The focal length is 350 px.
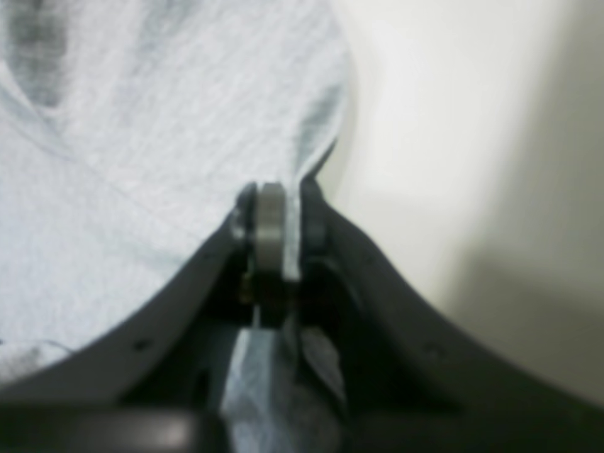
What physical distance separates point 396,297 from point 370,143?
0.06 metres

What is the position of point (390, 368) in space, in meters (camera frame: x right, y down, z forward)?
(0.015, 0.025, 0.061)

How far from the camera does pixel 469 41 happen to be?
0.10 m

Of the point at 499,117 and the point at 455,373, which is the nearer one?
the point at 455,373

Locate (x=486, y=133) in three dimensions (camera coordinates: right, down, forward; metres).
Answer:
(0.051, -0.026, 0.097)

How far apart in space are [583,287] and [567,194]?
24 mm

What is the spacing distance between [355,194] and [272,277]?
0.129 ft

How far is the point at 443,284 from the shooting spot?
0.10 metres

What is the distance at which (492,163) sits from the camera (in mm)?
97

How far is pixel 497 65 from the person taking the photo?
9.6cm

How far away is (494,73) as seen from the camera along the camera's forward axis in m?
0.10

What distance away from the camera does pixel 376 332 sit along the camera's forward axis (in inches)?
2.53

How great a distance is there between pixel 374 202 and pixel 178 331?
71mm

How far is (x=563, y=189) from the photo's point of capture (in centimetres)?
9.2

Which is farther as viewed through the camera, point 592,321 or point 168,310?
point 592,321

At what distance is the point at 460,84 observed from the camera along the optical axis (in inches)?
3.90

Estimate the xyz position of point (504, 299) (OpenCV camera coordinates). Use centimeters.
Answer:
(5.6, 2.0, 9.8)

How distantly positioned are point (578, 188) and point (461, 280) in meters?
0.04

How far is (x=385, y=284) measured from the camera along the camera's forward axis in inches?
2.87
